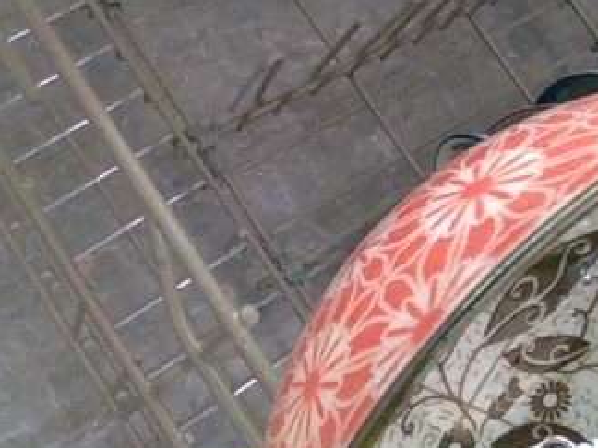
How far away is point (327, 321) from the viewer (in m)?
0.084

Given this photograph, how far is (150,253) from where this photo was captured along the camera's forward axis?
0.399 m

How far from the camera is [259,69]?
1.531ft

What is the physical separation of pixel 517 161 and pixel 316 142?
0.388 meters

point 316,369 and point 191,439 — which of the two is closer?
point 316,369

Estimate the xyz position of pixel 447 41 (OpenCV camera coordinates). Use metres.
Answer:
(0.108, -0.132, 0.531)

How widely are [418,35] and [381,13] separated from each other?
3.1cm

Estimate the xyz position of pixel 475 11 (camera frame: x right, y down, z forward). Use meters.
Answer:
(0.130, -0.157, 0.541)

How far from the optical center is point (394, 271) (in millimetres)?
78

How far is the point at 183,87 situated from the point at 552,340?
0.353 meters

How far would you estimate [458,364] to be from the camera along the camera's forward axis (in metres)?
0.127

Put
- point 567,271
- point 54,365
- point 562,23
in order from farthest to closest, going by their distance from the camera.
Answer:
1. point 562,23
2. point 54,365
3. point 567,271

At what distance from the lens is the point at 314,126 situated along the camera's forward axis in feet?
1.535

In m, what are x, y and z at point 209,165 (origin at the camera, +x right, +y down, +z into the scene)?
(-0.054, -0.035, 0.434)

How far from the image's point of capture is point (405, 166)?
479 mm

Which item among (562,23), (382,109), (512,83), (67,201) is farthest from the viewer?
(562,23)

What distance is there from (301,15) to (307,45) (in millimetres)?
23

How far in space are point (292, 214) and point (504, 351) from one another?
0.315 metres

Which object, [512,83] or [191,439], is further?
[512,83]

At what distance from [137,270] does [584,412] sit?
0.979 feet

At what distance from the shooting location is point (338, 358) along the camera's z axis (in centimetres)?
7.6

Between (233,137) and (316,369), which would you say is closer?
(316,369)

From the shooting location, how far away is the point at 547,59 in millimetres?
555
